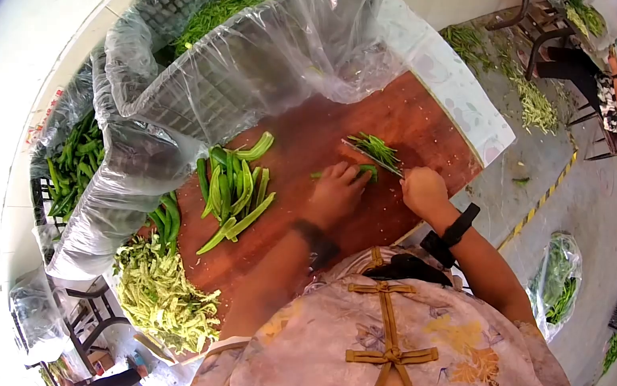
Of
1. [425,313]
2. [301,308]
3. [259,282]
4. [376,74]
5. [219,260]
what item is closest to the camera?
[425,313]

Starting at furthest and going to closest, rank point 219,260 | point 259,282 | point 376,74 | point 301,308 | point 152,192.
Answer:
1. point 219,260
2. point 376,74
3. point 152,192
4. point 259,282
5. point 301,308

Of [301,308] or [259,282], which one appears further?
[259,282]

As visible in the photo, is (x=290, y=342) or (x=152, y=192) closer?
(x=290, y=342)

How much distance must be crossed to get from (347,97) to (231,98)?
23.1 centimetres

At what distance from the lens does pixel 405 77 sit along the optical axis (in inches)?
20.24

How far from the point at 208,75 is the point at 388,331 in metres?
0.417

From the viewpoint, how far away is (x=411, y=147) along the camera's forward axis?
1.598 ft

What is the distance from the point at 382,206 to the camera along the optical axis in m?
0.485

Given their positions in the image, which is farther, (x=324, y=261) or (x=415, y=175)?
(x=324, y=261)

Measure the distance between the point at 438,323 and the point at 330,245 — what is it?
0.868ft

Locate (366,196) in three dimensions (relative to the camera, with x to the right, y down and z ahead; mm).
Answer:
(116, 7, 487)

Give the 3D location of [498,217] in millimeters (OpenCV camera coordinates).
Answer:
(1087, 124, 1089)

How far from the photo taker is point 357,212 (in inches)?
19.07

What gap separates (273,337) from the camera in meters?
0.228

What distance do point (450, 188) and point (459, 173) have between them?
42mm

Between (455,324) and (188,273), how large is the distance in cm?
56.1

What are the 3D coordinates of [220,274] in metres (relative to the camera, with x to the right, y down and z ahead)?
(-0.205, 0.188, 0.523)

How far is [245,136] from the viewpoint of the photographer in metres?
0.534

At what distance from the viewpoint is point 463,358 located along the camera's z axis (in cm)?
14.8

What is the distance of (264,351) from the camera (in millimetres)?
208

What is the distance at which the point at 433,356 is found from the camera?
0.160 m

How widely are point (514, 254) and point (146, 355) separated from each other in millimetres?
2570
